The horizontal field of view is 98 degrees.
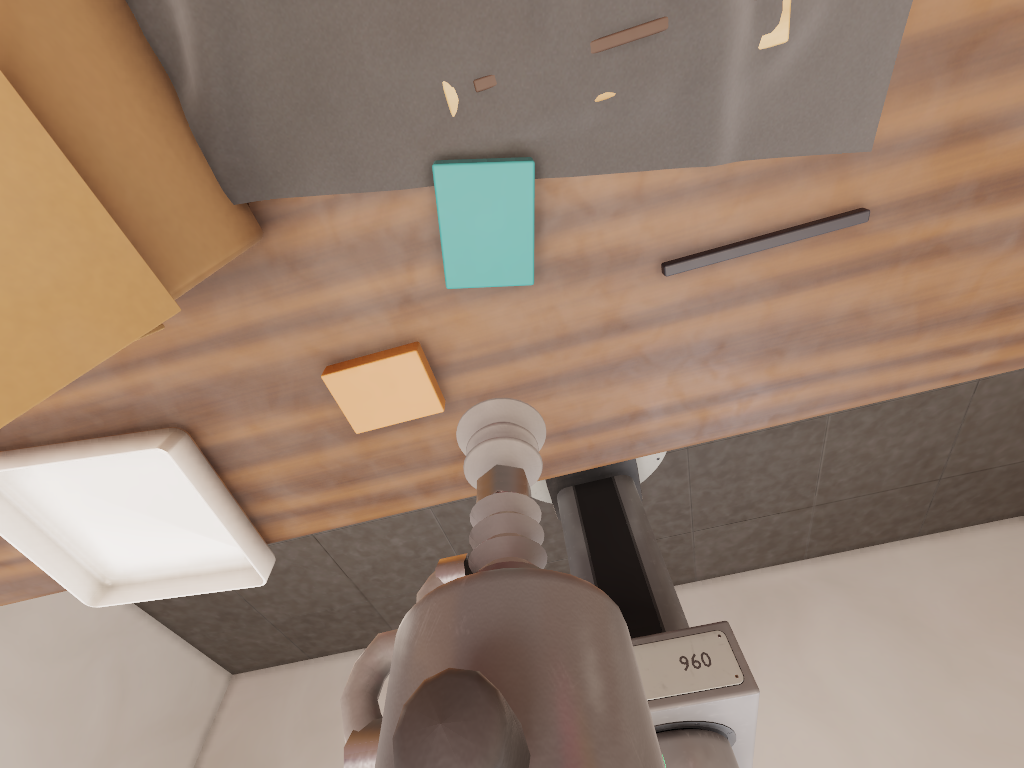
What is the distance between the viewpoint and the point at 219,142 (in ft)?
0.94

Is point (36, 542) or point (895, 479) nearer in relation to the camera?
point (36, 542)

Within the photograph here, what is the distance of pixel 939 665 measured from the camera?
1.48 metres

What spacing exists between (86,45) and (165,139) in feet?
0.15

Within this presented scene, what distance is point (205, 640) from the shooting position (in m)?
1.96

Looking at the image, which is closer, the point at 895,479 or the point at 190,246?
the point at 190,246

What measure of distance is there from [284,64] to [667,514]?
169.7cm

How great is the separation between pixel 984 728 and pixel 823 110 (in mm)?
2001

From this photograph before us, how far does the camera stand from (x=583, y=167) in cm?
32.3

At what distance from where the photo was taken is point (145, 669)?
1.76 metres

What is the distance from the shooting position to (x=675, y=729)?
20.62 inches

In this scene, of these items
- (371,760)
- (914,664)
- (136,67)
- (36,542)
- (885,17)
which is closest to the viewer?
(371,760)

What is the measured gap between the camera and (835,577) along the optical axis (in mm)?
1781

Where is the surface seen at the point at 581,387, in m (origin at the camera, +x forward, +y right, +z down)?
(0.434, 0.067, 0.003)

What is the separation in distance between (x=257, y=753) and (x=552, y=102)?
8.286 feet

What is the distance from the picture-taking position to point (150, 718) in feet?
5.70

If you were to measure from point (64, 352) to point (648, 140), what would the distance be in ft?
1.13

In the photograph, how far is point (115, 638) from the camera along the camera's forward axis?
1687mm

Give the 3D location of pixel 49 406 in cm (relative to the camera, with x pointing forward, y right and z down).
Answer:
(41.3, -42.7, 2.1)

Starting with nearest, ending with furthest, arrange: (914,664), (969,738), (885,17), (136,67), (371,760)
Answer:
1. (371,760)
2. (136,67)
3. (885,17)
4. (969,738)
5. (914,664)

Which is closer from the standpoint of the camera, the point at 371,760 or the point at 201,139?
the point at 371,760

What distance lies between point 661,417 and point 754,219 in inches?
7.87

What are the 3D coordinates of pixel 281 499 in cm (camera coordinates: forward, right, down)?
(49.6, -25.6, 12.8)
